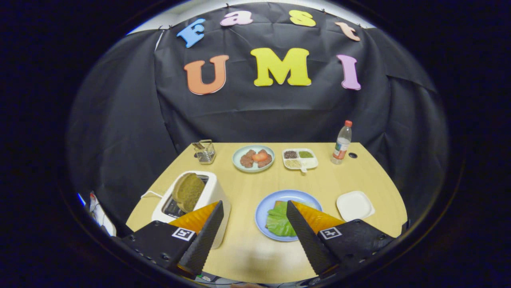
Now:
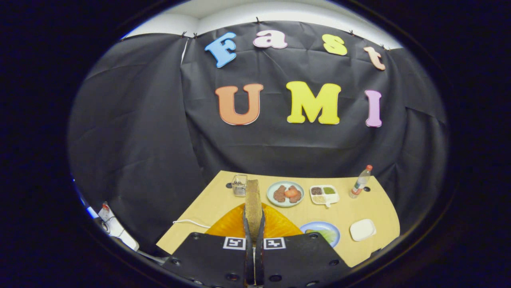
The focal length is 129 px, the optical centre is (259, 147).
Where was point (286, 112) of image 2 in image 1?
[252, 77]
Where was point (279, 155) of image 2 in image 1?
[249, 121]
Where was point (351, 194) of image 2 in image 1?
[333, 158]
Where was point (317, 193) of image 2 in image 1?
[291, 157]
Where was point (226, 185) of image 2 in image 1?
[195, 155]
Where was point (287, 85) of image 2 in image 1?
[252, 52]
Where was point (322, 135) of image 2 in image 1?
[293, 97]
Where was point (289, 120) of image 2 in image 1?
[256, 83]
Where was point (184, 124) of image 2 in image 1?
[157, 102]
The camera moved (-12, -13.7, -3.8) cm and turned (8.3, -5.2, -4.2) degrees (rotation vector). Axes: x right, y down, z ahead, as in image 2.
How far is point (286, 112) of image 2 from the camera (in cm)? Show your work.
Same point in image 1: (252, 77)
Lens distortion: too large to triangulate
Depth ≈ 78.3 cm
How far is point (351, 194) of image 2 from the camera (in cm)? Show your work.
Same point in image 1: (333, 158)
Lens distortion: too large to triangulate
Depth ≈ 52.8 cm
